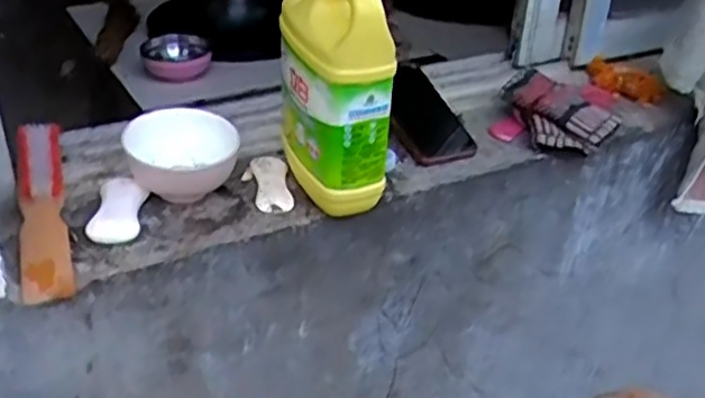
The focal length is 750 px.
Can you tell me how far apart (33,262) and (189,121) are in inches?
8.17

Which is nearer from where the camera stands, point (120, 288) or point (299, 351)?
point (120, 288)

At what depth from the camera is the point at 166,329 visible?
71.2 cm

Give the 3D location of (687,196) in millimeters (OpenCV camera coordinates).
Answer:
(401, -3, 900)

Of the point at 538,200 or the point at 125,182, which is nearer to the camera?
the point at 125,182

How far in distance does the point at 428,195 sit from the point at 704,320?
710mm

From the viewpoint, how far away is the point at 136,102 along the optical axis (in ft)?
4.831

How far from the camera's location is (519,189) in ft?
2.766

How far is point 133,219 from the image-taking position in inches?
26.80

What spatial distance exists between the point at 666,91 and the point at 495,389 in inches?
17.78

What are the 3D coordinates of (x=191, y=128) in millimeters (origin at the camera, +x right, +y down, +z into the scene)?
(-164, -71, 766)

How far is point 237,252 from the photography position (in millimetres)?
705

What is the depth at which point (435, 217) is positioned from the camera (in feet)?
2.672

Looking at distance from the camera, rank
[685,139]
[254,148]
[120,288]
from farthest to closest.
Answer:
[685,139] → [254,148] → [120,288]

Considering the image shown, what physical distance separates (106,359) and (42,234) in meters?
0.127

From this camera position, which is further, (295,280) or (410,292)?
(410,292)

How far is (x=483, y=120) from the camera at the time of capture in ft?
3.003

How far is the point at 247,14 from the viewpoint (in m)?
1.943

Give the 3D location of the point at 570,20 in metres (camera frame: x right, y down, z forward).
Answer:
(0.302, -0.246, 1.039)

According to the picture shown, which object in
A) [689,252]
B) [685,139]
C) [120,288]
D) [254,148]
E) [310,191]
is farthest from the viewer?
[689,252]

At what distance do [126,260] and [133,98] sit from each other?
89.5 cm

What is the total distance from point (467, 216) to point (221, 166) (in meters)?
0.283

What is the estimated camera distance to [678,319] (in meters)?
1.209
